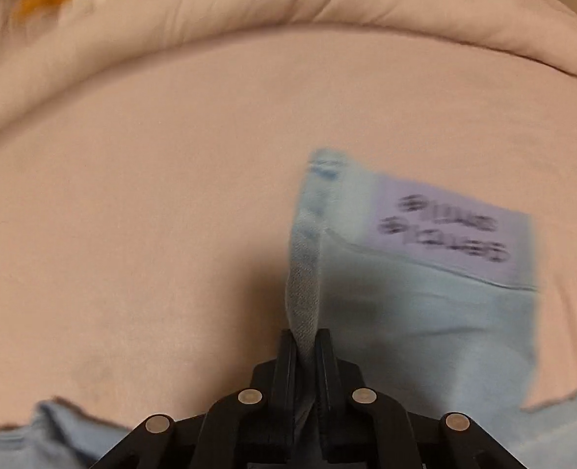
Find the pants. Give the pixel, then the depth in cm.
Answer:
(430, 317), 10.2 cm

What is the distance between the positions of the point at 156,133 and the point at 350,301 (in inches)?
5.52

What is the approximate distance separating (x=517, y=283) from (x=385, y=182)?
2.97 inches

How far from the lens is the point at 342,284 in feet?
0.377

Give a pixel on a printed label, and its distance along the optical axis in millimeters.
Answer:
[450,234], 116 millimeters

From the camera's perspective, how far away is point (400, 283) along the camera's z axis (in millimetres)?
110

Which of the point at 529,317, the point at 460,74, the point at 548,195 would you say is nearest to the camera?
the point at 529,317

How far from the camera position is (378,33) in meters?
0.196

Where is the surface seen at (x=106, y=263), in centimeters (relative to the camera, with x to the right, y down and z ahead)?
(-8.6, 1.2, 12.4)

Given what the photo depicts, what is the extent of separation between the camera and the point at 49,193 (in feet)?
0.494

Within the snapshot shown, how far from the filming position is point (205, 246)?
0.405 ft

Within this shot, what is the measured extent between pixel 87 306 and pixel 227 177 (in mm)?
90

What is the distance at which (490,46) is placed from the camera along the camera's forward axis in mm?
198

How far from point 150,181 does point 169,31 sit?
15.8 centimetres

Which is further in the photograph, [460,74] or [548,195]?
[460,74]

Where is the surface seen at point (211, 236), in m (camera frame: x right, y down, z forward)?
(-0.032, 0.001, 0.125)

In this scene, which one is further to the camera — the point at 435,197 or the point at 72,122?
the point at 72,122

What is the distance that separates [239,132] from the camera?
0.151 m

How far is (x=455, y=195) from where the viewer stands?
12.5 centimetres
